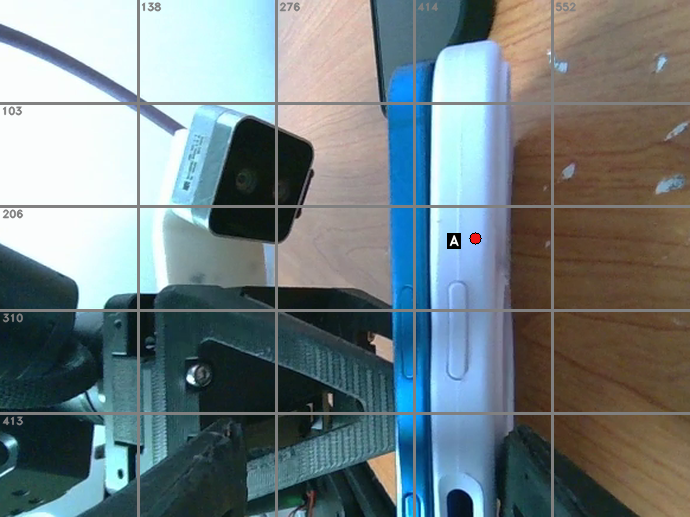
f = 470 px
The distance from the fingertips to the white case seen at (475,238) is 46 mm.
